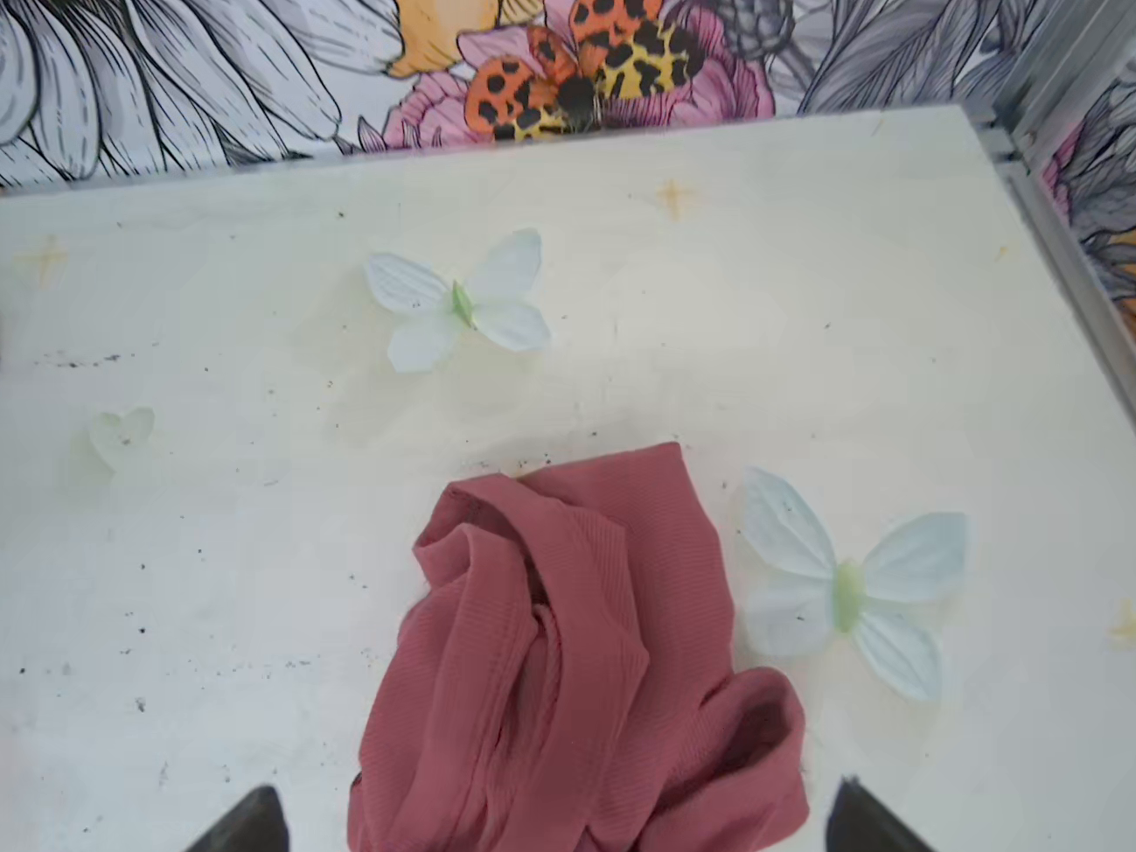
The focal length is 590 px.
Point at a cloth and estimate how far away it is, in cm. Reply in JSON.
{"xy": [581, 770], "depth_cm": 16.4}
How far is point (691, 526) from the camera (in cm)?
22.2
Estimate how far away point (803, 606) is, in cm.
26.4
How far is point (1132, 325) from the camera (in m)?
0.371
